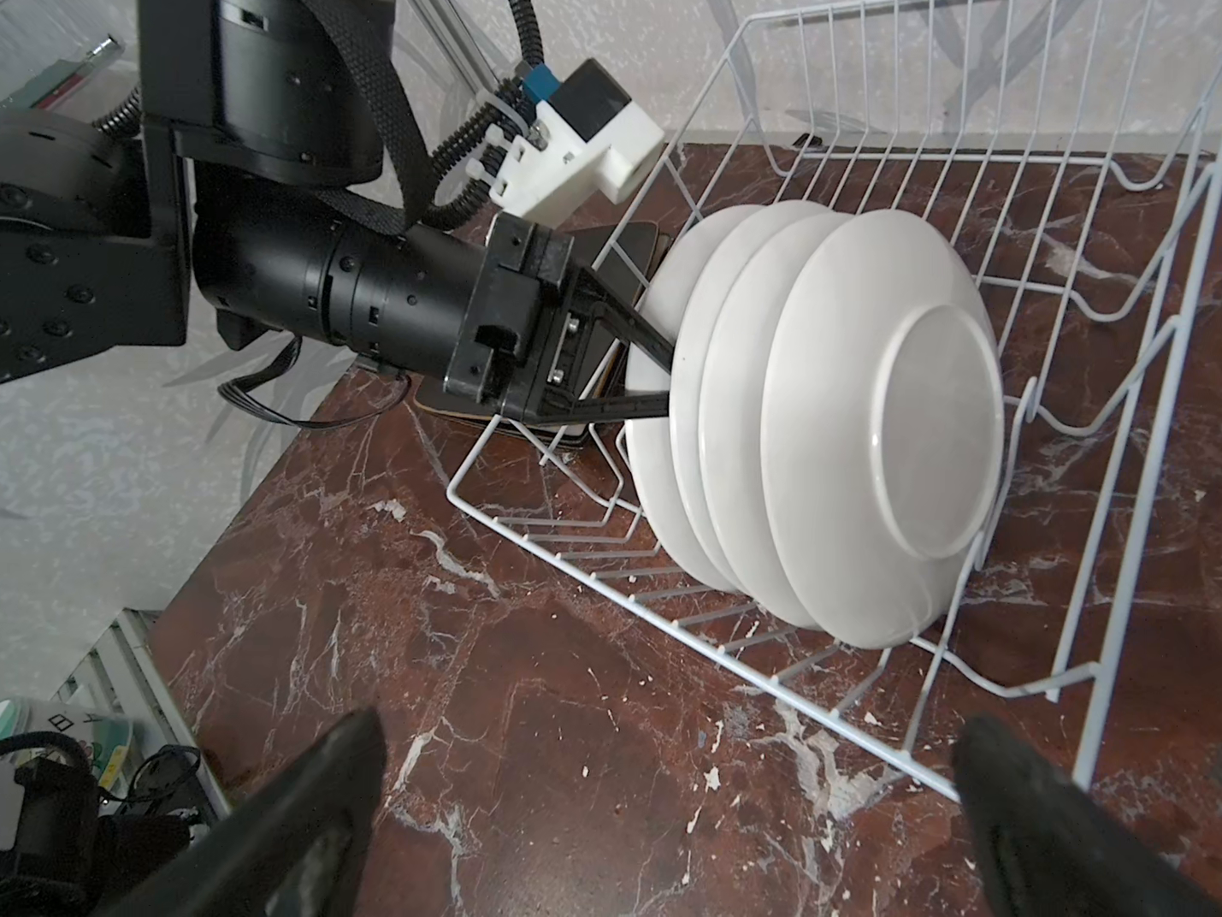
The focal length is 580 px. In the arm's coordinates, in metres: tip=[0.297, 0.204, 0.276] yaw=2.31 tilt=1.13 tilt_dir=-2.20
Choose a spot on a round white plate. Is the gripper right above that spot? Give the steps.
Round white plate: pixel (883, 437)
Spot straight below the gripper: (862, 809)
Offset right in the image ≈ 0.051 m
Offset up in the image ≈ 0.116 m
Image right, in the arm's axes = (cos(yaw), sin(yaw)) = (cos(2.31), sin(2.31)) = (-0.674, 0.739)
Image up, in the arm's axes = (-sin(yaw), cos(yaw)) = (-0.739, -0.674)
Move = offset right × image right + offset up × image up = 0.051 × (-0.674, 0.739) + 0.116 × (-0.739, -0.674) = (-0.120, -0.040) m
Target = tip + move = (0.297, 0.204) + (-0.120, -0.040) = (0.177, 0.164) m
Length of the move = √((-0.120)² + (-0.040)²) = 0.126 m
Lined up (within 0.02 m)? 0.126 ≥ 0.02, so no
